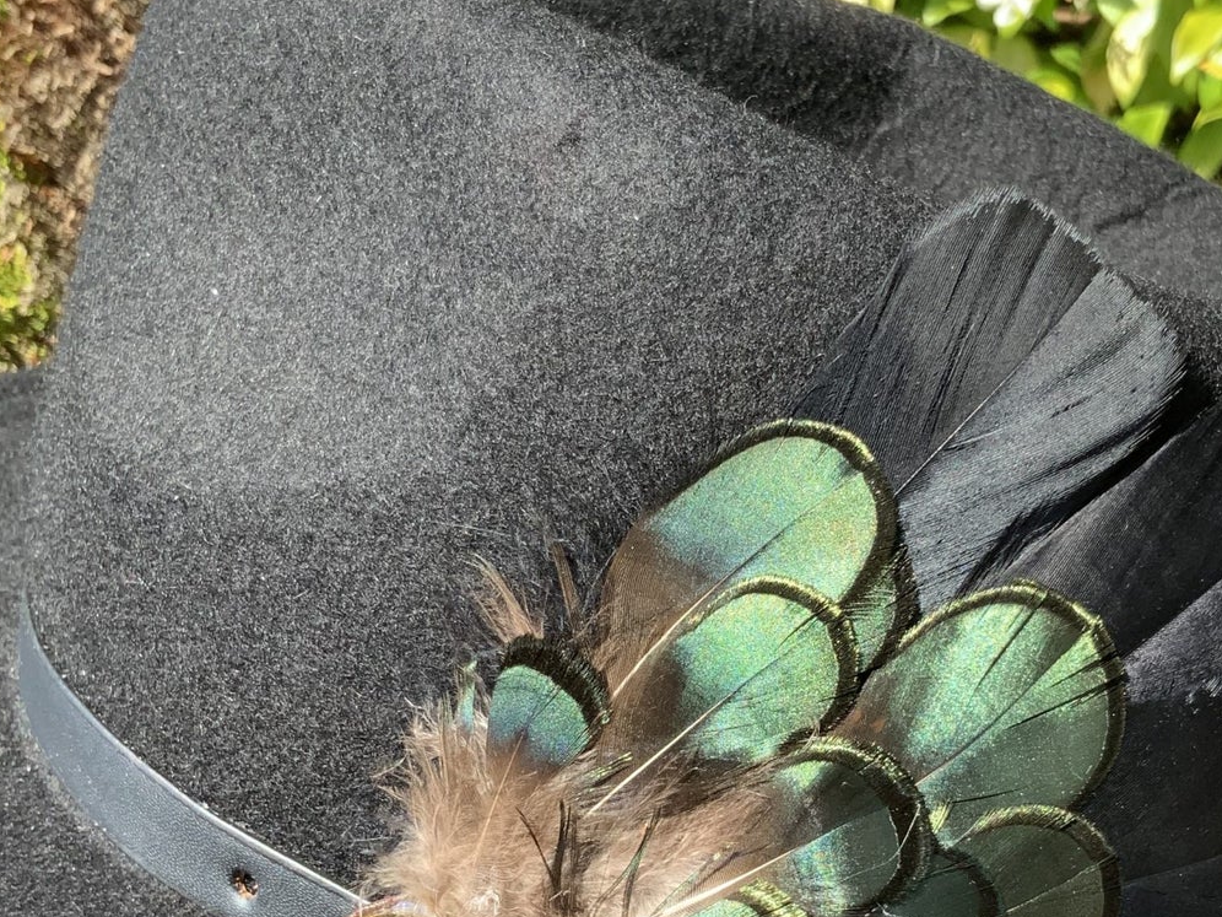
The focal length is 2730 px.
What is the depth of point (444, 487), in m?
0.330
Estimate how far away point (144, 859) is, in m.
0.365
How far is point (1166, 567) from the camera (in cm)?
33.6
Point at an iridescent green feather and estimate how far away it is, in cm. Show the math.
Pixel: (776, 533)
Edges: (621, 543), (896, 524)
Span in the image = sqrt((896 - 621)^2 + (543 - 524)^2) = 276 px
True span: about 3.2 cm
Distance from the camera = focal length * true span / span in the image = 2730 * 3.2 / 276 = 31.7 cm
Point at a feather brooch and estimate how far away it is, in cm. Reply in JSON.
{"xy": [891, 744], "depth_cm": 32.2}
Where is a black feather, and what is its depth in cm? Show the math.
Pixel: (998, 382)
Edges: (922, 599), (1068, 231)
Span in the image = sqrt((1068 - 922)^2 + (599 - 231)^2) = 396 px
True span: about 4.8 cm
Distance from the camera = focal length * true span / span in the image = 2730 * 4.8 / 396 = 33.1 cm
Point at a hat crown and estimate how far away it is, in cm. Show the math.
Pixel: (501, 308)
Edges: (37, 479), (1068, 111)
Span in the image = sqrt((1068 - 37)^2 + (479 - 111)^2) = 1095 px
True span: about 13.9 cm
Distance from the camera = focal length * true span / span in the image = 2730 * 13.9 / 1095 = 34.7 cm
